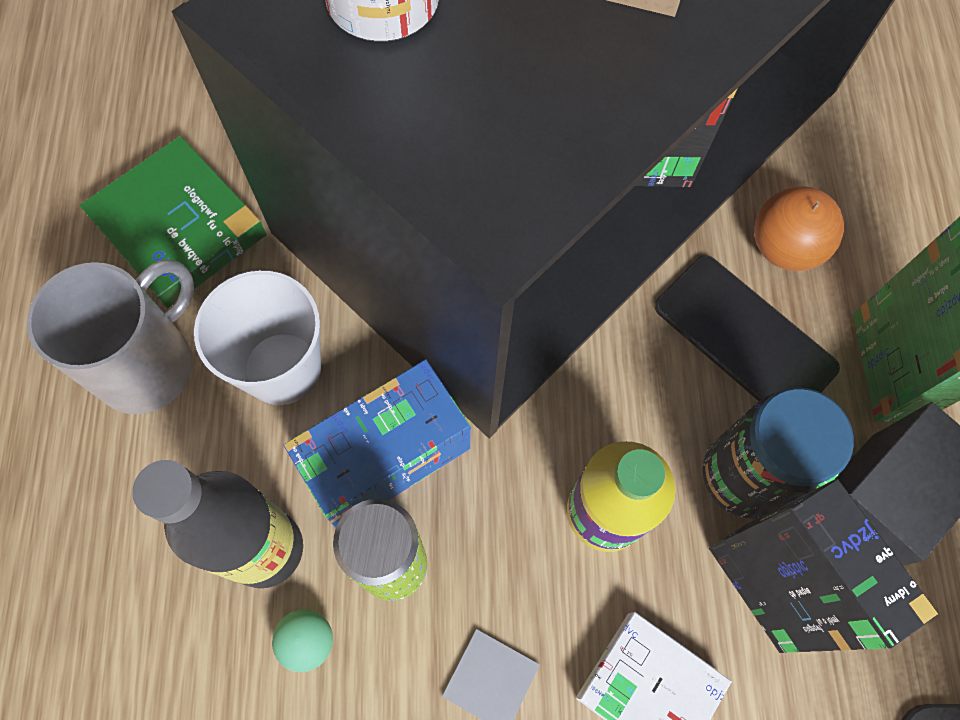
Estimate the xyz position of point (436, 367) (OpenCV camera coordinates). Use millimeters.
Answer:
(-33, 6, 636)

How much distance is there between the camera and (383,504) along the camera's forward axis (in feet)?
1.725

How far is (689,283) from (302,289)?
32.6cm

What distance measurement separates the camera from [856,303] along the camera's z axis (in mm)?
725

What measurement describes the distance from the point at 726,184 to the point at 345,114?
1.350 ft

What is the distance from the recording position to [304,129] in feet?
1.518

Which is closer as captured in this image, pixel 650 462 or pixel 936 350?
pixel 650 462

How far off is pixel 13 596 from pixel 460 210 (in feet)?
1.524

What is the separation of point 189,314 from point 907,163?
658mm

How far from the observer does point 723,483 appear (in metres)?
0.624

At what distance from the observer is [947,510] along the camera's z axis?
569 millimetres

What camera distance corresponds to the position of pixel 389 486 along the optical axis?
2.040ft

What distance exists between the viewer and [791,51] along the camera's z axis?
794 mm

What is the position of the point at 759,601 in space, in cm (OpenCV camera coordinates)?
(20.2, 17.5, 60.8)

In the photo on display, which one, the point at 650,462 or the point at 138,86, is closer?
the point at 650,462

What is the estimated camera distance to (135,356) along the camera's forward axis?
599mm

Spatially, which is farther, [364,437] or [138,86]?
[138,86]
